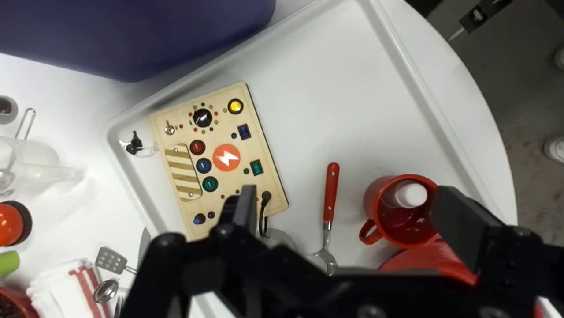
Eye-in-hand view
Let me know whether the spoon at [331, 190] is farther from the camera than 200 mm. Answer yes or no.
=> Yes
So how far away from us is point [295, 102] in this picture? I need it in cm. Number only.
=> 49.8
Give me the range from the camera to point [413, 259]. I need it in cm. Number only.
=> 47.3
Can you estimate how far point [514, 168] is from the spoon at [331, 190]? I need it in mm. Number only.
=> 1081
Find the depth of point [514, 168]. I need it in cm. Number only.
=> 121.5
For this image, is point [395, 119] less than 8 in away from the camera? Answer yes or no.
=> No
